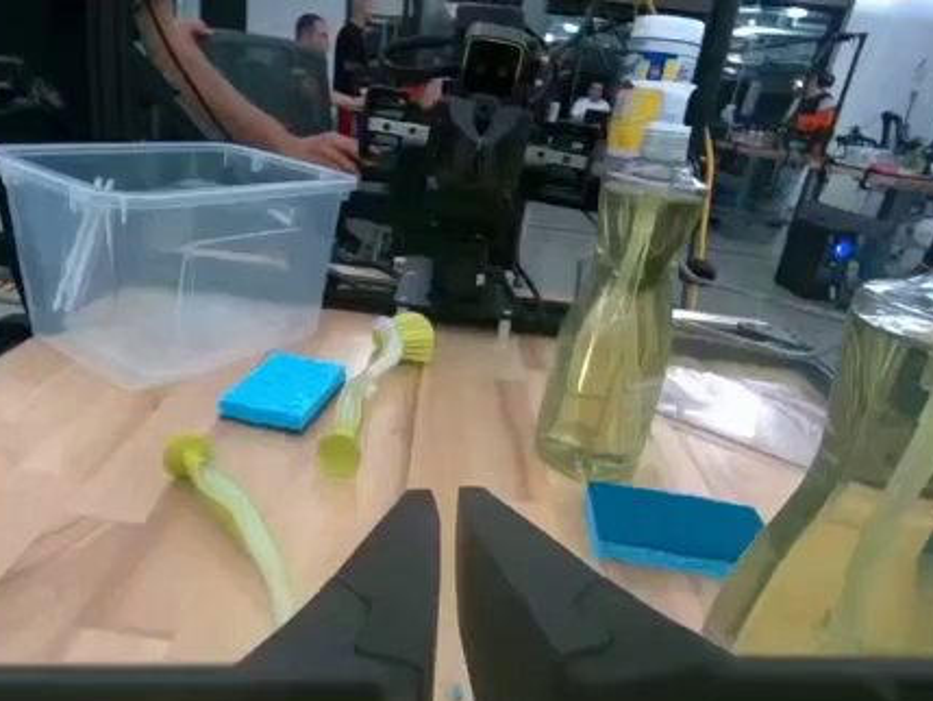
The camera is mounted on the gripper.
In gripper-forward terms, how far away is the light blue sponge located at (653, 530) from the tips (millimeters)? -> Close to 262 millimeters.
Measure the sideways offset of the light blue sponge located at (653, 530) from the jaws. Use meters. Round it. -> It comes to 0.15 meters right.
